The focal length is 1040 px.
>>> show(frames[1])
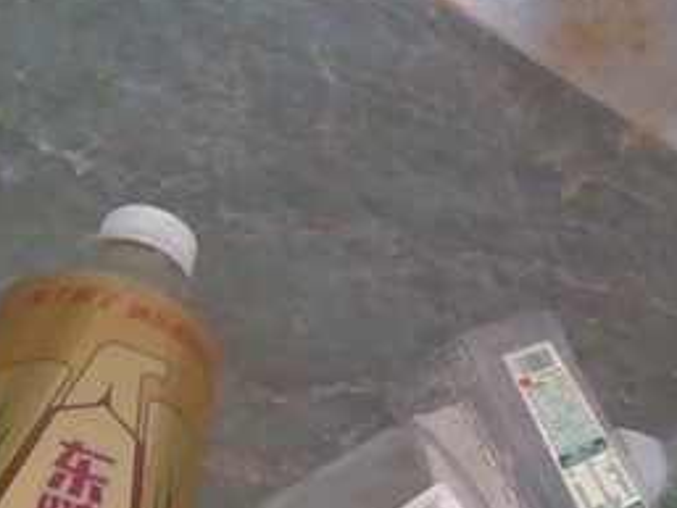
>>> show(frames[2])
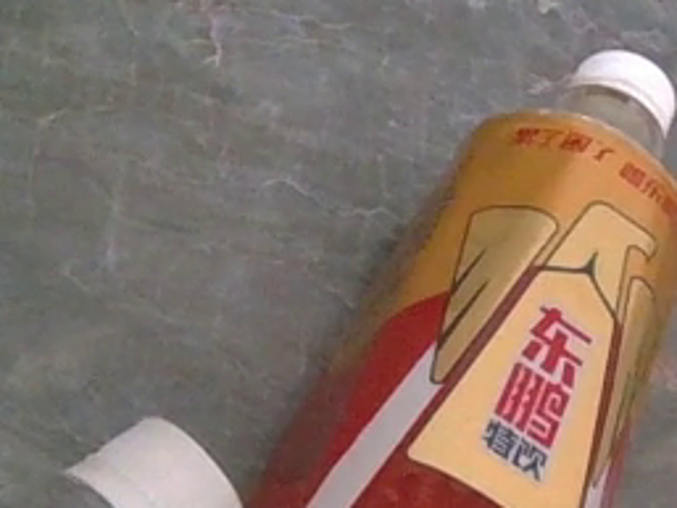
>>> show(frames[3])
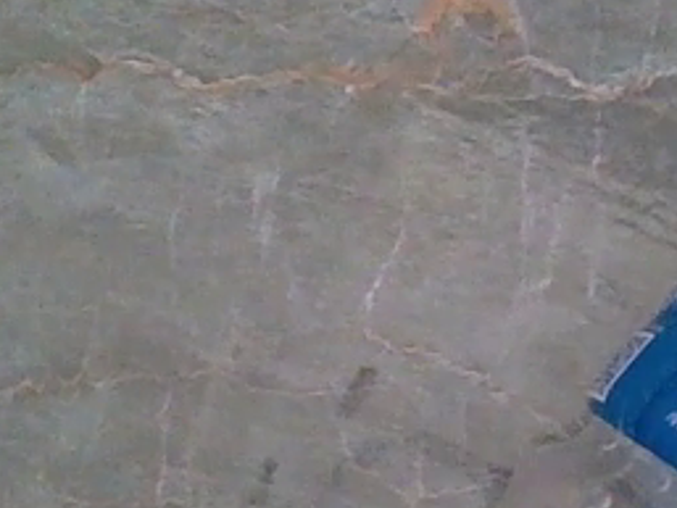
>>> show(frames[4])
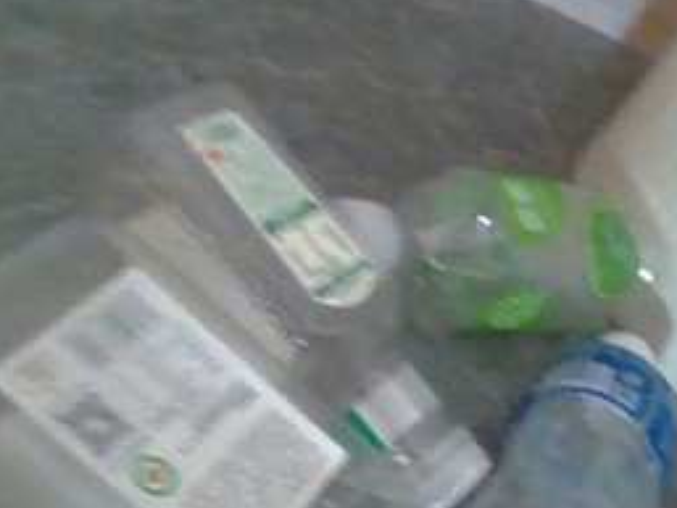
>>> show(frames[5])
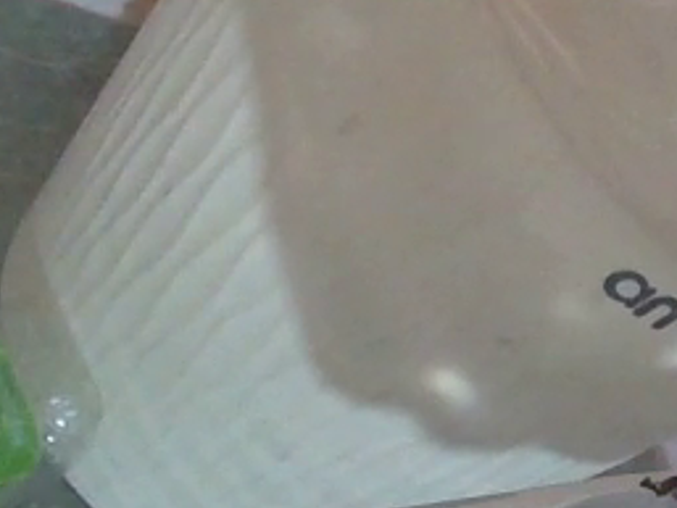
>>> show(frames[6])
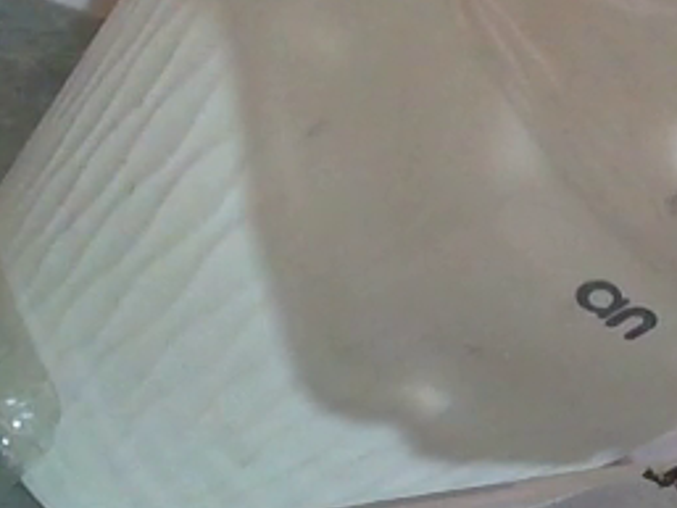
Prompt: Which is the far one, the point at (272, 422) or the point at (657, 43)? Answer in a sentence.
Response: Of the pair the point at (272, 422) and the point at (657, 43), the one farther out is the point at (272, 422).

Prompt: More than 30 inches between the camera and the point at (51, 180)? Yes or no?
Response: No.

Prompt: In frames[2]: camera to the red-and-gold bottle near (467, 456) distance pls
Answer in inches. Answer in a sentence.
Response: The red-and-gold bottle near (467, 456) lies at roughly 7.5 inches from the camera.

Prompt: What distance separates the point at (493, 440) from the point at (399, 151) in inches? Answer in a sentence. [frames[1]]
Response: The actual distance between the point at (493, 440) and the point at (399, 151) is close to 7.2 inches.

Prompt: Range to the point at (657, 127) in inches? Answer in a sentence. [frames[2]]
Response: The distance between the lens and the point at (657, 127) is 10.6 inches.

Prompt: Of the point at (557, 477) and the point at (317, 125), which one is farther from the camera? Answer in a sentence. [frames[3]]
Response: Seen from the camera, of the point at (317, 125) and the point at (557, 477) the further one is the point at (317, 125).

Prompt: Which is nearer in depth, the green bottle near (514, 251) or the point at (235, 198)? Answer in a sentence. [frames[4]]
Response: Of the point at (235, 198) and the green bottle near (514, 251), the one nearer the lens is the point at (235, 198).

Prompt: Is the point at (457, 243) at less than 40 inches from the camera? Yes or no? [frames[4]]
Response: Yes.

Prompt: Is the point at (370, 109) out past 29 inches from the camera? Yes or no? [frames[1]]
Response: No.

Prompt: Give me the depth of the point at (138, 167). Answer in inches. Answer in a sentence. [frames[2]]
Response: In camera coordinates, the point at (138, 167) has a depth of 10.6 inches.

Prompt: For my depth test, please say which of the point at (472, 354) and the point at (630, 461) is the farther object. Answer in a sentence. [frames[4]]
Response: Of the point at (472, 354) and the point at (630, 461), the one farther from the camera is the point at (472, 354).

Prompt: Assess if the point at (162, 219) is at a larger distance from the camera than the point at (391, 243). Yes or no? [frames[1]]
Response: No.

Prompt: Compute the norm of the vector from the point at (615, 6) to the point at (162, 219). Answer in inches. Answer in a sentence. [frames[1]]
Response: The point at (615, 6) and the point at (162, 219) are 12.8 inches apart.

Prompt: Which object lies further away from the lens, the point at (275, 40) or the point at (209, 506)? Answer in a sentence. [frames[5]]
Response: When the point at (275, 40) and the point at (209, 506) are compared by camera distance, the farther is the point at (209, 506).

